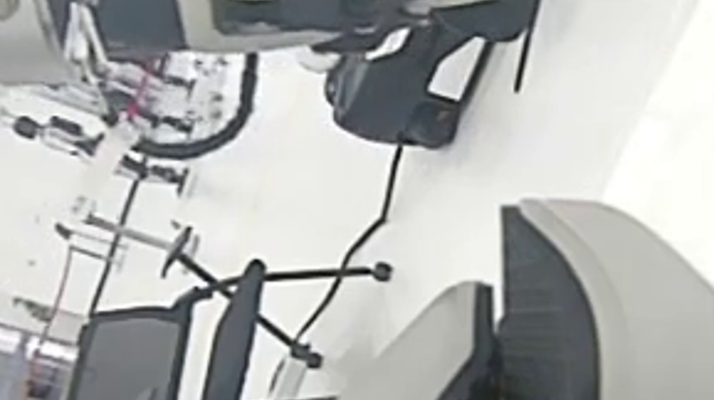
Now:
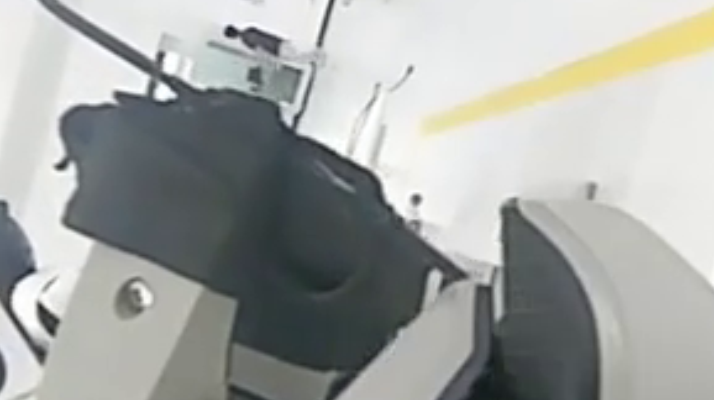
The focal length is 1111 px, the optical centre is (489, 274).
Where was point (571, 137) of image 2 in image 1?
out of view
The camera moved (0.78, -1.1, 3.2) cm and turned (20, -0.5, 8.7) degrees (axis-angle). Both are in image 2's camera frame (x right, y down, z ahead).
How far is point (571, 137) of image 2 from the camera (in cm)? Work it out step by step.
In image 1: out of view, so can't triangulate
Estimated depth ≈ 315.9 cm
